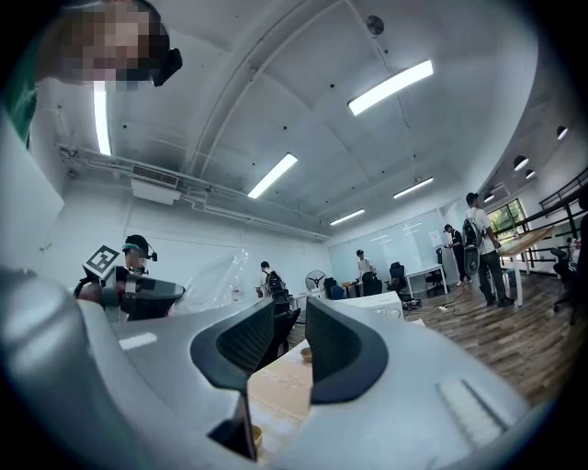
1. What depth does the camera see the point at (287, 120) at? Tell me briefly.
In camera coordinates, the point at (287, 120) has a depth of 2.1 m.
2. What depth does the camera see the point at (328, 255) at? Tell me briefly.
In camera coordinates, the point at (328, 255) has a depth of 5.6 m.
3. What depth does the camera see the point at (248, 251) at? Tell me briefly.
In camera coordinates, the point at (248, 251) has a depth of 3.5 m.
